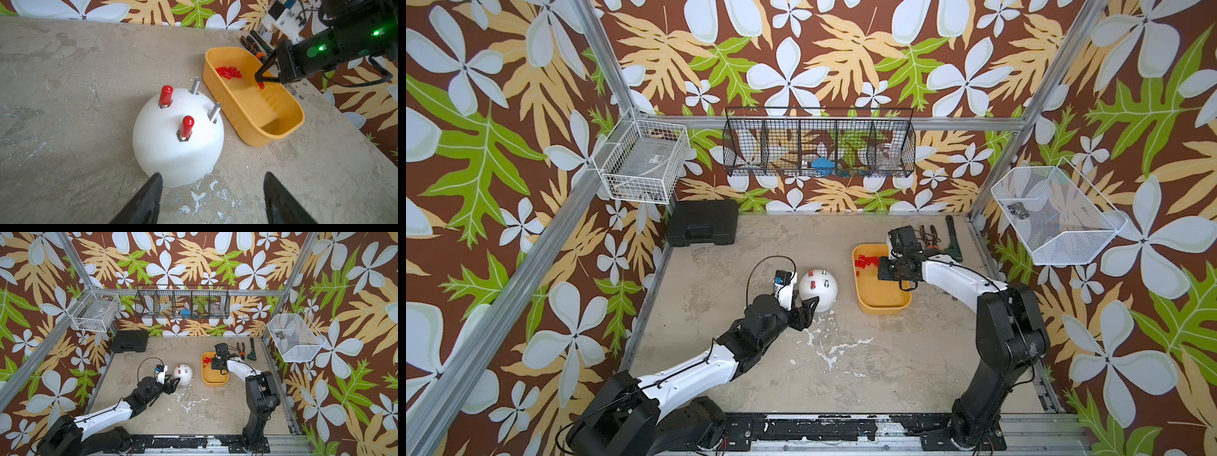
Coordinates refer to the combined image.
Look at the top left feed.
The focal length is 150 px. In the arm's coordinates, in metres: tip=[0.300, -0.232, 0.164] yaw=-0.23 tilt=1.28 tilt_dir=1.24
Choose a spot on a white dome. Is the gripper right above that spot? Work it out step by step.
White dome: pixel (163, 151)
Spot straight below the gripper: (175, 222)
Gap right in the picture ≈ -0.035 m
Gap up in the picture ≈ 0.039 m
Picture right, in the arm's axes = (cos(yaw), sin(yaw)) = (cos(-0.23), sin(-0.23)) = (0.974, -0.228)
Picture up, in the arm's axes = (-sin(yaw), cos(yaw)) = (0.228, 0.974)
Move = gap right × picture right + gap up × picture up = -0.035 × (0.974, -0.228) + 0.039 × (0.228, 0.974) = (-0.025, 0.046) m
New position = tip + move = (0.300, -0.232) + (-0.025, 0.046) = (0.275, -0.186) m
Distance to move = √((-0.025)² + 0.046²) = 0.052 m
Lined up (within 0.02 m)? 0.052 ≥ 0.02, so no
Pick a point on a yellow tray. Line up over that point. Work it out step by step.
Yellow tray: pixel (255, 136)
Spot straight below the gripper: (175, 222)
Gap right in the picture ≈ 0.116 m
Gap up in the picture ≈ 0.117 m
Picture right, in the arm's axes = (cos(yaw), sin(yaw)) = (cos(-0.23), sin(-0.23)) = (0.974, -0.228)
Picture up, in the arm's axes = (-sin(yaw), cos(yaw)) = (0.228, 0.974)
Move = gap right × picture right + gap up × picture up = 0.116 × (0.974, -0.228) + 0.117 × (0.228, 0.974) = (0.140, 0.088) m
New position = tip + move = (0.300, -0.232) + (0.140, 0.088) = (0.440, -0.144) m
Distance to move = √(0.140² + 0.088²) = 0.165 m
Lined up before moving (within 0.02 m)? 0.165 ≥ 0.02, so no
